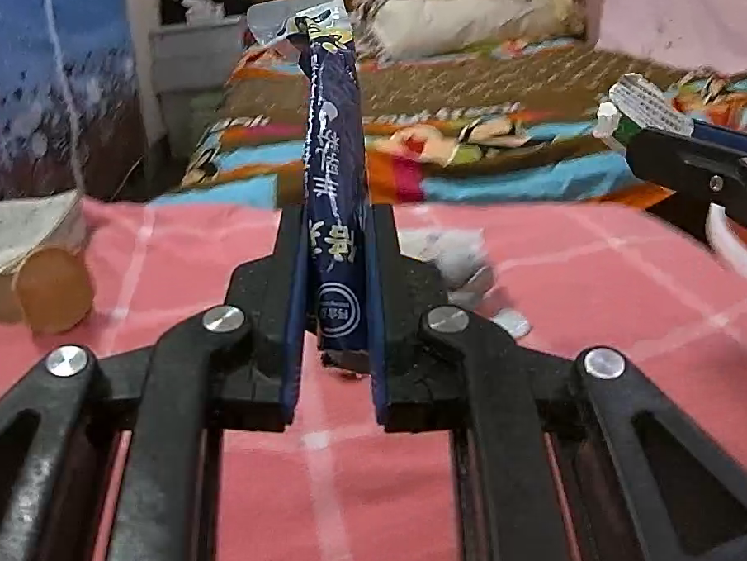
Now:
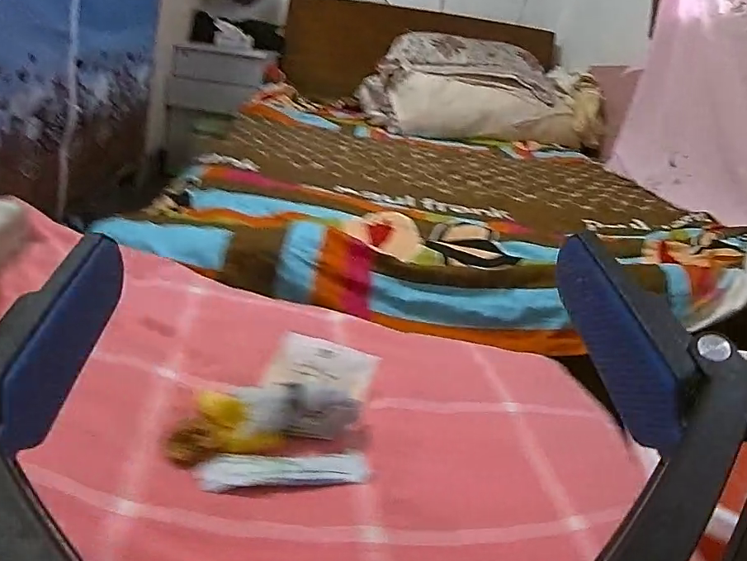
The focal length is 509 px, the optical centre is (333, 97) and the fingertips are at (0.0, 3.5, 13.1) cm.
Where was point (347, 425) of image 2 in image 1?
[487, 290]
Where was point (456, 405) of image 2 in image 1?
[569, 251]
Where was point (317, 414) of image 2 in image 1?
[460, 284]
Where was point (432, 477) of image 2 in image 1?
[582, 314]
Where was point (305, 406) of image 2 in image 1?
[448, 278]
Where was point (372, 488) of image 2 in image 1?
[536, 335]
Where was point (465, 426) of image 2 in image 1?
[586, 266]
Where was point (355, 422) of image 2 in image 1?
[492, 286]
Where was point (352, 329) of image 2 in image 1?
[443, 215]
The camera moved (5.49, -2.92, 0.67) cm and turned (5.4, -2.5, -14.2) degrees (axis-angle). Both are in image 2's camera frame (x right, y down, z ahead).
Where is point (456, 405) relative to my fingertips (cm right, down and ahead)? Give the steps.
Match in image 1: (569, 251)
Lens distortion: noticeable, but triangulation still works here
Without the rotation = (569, 251) rotated by (-5.4, 2.5, 14.2) degrees = (552, 369)
Parallax in x = 552 - 456 = 96 px
Pixels from centre = 552 - 333 = 219 px
Depth = (focal length · move right - pixels from centre · move ahead) / parallax = (509 · 5.49 - 219 · 0.67) / 96 = (2794.41 - 146.73) / 96 = 2647.68 / 96 = 27.6 cm
Right of the camera ≈ 7.9 cm
Down from the camera ≈ 19.8 cm
Offset = (right, down, depth) - fingertips = (7.9, 19.8, 27.6) - (0.0, 3.5, 13.1) = (7.9, 16.3, 14.5) cm
Would the fingertips close on that exact spot? no
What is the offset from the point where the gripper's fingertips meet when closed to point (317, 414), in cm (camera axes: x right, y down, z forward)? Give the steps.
Match in image 1: (460, 284)
Lens distortion: too large to triangulate
Estimated depth ≈ 21.8 cm
Right of the camera ≈ -0.8 cm
Down from the camera ≈ 15.8 cm
Offset = (right, down, depth) - fingertips = (-0.8, 15.8, 21.8) - (0.0, 3.5, 13.1) = (-0.8, 12.3, 8.7) cm
Would the fingertips close on that exact spot? no
